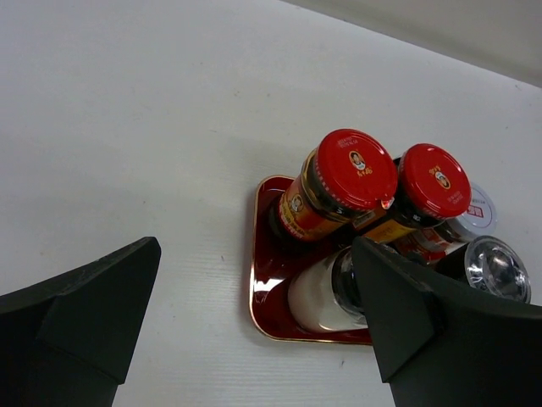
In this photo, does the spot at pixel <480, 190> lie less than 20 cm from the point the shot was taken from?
No.

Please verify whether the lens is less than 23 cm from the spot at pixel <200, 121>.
No.

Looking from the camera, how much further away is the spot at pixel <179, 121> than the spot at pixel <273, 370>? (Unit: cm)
7.0 cm.

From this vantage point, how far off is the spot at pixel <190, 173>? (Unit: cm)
34.7 cm.

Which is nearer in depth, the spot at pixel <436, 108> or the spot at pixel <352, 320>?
The spot at pixel <352, 320>.

